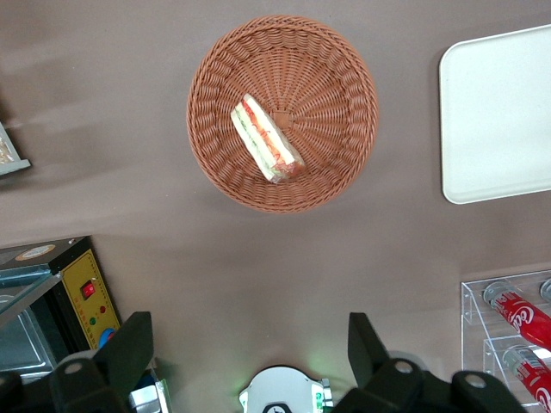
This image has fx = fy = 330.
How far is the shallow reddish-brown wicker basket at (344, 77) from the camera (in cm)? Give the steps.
Actual size ~ 29.1 cm
Edges: (186, 114), (377, 114)
Size in the image = 377 - 186 = 191 px
Depth = focal length * actual size / size in the image = 330 * 29.1 / 191 = 50.3 cm
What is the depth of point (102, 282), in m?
0.648
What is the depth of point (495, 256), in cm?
63.2
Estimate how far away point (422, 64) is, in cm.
53.1
